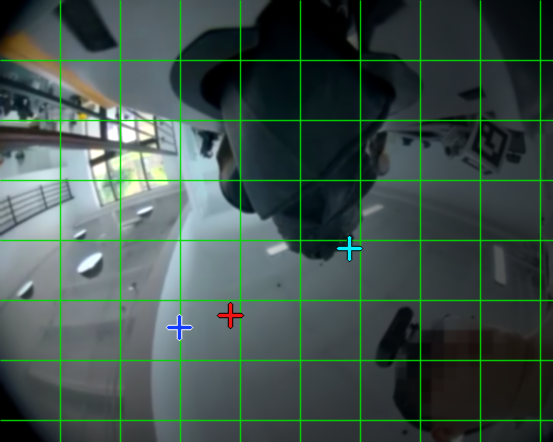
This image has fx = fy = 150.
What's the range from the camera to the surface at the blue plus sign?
108 cm
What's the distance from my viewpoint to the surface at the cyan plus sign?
373 cm
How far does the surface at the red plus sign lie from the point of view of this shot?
248 cm
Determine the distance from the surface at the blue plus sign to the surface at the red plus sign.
161 cm
